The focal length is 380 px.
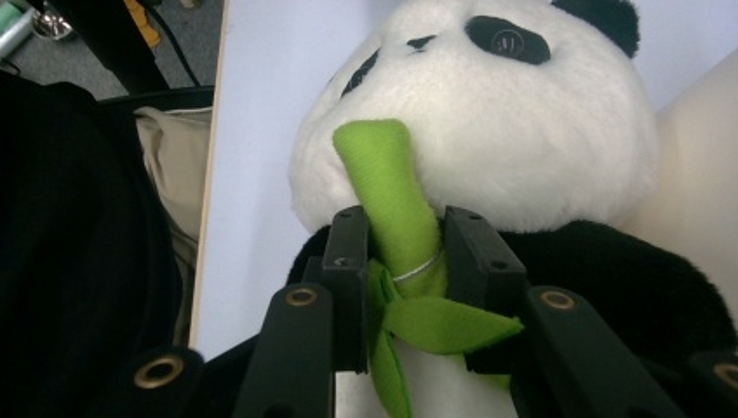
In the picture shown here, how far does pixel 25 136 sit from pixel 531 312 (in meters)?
0.352

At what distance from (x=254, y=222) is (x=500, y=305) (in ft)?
0.547

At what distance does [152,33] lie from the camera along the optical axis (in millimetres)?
1032

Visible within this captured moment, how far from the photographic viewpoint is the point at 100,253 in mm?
277

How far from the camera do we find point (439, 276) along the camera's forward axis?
4.47 inches

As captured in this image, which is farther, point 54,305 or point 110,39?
point 110,39

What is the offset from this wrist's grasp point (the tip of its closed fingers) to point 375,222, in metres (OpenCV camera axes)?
(-0.007, -0.003, -0.001)

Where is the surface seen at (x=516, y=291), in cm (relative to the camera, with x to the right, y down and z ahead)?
(3.0, 1.7, 7.6)

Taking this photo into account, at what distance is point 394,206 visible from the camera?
0.107 m

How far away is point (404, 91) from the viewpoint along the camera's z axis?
0.136m

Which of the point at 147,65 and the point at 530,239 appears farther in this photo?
the point at 147,65

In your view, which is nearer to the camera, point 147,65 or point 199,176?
point 199,176

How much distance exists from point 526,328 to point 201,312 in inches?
7.27

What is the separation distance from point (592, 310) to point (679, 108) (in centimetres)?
21.9

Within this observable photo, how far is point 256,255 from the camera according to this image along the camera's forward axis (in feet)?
0.692

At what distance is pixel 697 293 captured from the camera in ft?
0.296

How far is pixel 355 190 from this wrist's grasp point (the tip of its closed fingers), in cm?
1.9

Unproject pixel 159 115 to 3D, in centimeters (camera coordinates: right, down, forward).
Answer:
(-19.6, -8.7, 35.2)

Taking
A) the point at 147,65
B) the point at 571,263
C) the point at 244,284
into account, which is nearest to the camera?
the point at 571,263

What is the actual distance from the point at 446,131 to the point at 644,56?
0.180 m

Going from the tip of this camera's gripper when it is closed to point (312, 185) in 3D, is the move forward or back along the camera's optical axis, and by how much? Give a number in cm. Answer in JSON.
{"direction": "forward", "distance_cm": 3.4}

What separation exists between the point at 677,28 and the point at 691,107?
5.3cm

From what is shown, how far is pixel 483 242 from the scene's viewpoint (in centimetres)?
8.7

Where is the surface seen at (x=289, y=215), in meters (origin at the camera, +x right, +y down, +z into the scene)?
(-0.045, 0.003, 0.215)

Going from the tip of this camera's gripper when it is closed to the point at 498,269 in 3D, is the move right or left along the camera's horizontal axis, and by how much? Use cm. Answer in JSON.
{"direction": "right", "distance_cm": 1.7}

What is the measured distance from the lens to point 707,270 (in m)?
0.195

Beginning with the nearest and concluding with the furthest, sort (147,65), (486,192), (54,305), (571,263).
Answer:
(571,263), (486,192), (54,305), (147,65)
